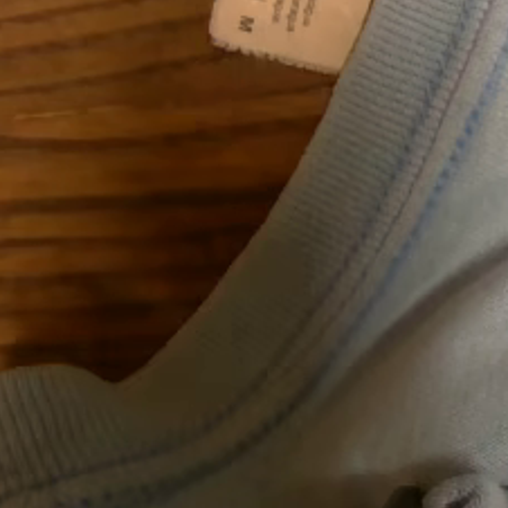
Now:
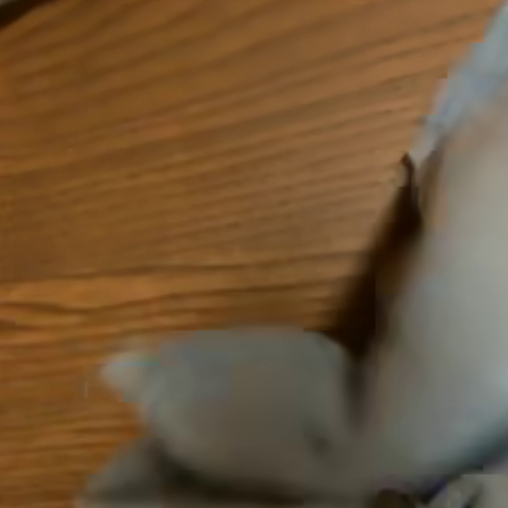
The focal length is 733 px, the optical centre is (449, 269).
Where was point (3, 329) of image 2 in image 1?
out of view
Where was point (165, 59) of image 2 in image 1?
out of view
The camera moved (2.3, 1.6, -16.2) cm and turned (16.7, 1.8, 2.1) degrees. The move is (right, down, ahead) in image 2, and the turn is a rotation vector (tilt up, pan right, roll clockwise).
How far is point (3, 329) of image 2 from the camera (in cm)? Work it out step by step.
Same point in image 1: out of view, so can't triangulate
Depth by eye ≈ 26.3 cm
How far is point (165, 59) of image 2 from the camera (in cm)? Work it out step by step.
Same point in image 1: out of view, so can't triangulate
Depth by eye ≈ 27.8 cm
